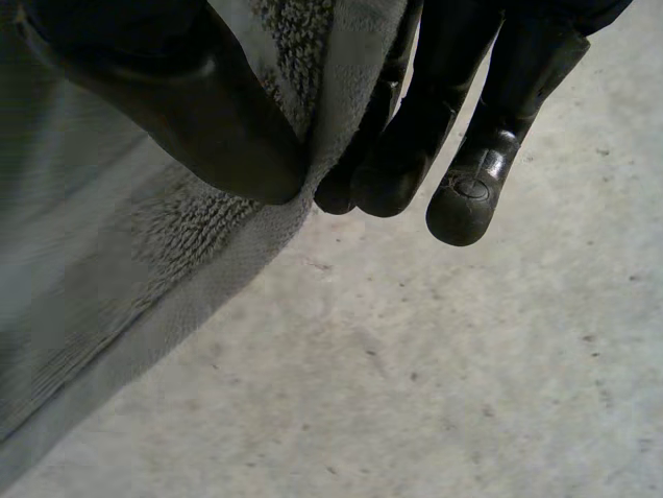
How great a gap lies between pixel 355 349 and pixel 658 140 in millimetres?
628

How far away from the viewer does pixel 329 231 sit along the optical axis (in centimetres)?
56.9

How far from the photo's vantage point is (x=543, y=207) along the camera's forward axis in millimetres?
627

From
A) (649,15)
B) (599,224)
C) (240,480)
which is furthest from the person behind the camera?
(649,15)

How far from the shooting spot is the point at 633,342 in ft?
1.934

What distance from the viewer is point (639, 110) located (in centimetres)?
70.8

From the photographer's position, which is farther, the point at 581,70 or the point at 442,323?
the point at 581,70

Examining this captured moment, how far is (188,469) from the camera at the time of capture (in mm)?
470

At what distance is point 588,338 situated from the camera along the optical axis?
581mm

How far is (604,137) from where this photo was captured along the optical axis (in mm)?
676

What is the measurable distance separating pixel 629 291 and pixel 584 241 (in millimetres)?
97

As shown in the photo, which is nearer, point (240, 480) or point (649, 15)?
point (240, 480)

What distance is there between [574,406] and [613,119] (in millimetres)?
476

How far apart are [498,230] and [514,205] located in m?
0.051

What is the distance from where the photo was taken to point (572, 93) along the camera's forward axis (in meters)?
0.691

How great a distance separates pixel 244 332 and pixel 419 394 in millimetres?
237

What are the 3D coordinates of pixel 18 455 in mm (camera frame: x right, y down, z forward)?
(-342, 225, 444)

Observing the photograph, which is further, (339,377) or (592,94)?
(592,94)

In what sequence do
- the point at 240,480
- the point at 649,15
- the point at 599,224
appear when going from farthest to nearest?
the point at 649,15 → the point at 599,224 → the point at 240,480

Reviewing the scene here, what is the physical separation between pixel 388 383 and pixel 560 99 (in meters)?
0.548

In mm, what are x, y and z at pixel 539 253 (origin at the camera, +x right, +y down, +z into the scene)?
(306, 6, 605)

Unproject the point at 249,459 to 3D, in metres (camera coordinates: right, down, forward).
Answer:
(-0.096, 0.248, 0.482)

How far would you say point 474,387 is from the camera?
0.539 meters
